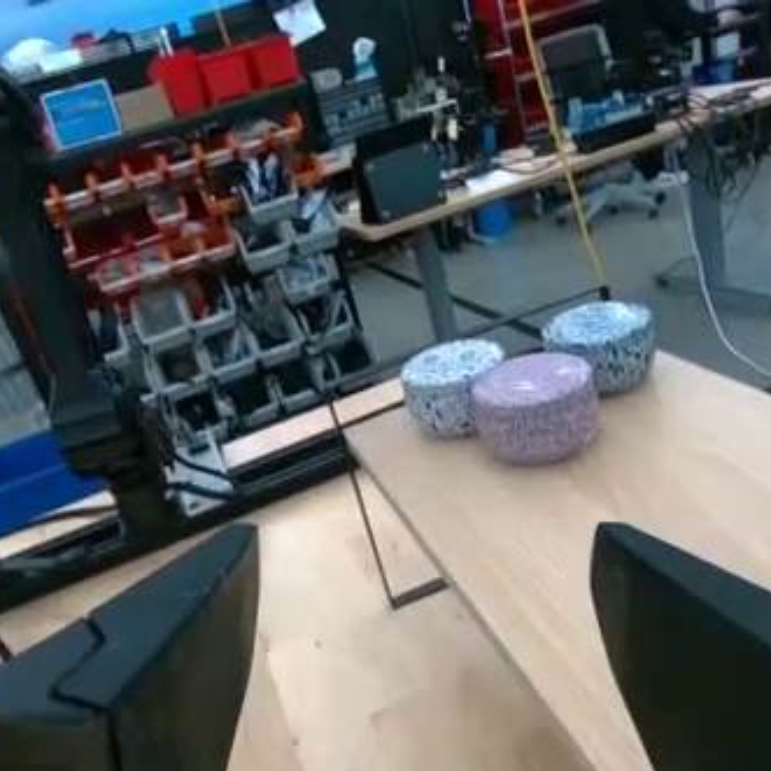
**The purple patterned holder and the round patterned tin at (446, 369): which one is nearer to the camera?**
the purple patterned holder

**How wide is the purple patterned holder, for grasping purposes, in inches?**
about 2.4in

